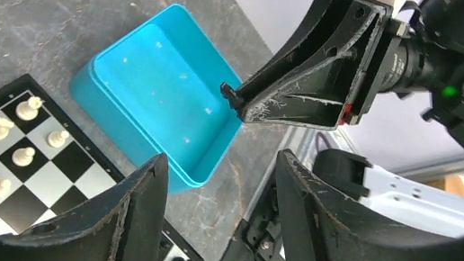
1. Measured only along the gripper's pointing direction, how far away from the fingertips is the blue tray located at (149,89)? No need to be exact.
24 cm
2. Along the gripper's forward direction, how far do the fingertips have left to the board located at (65,175)? No need to be exact.
9 cm
3. What's the lateral misalignment of the blue tray relative to the jaws? No need to be exact.
10 cm to the left
4. For the board located at (65,175), what's the left/right correction for the gripper? No need to be exact.
15 cm to the left
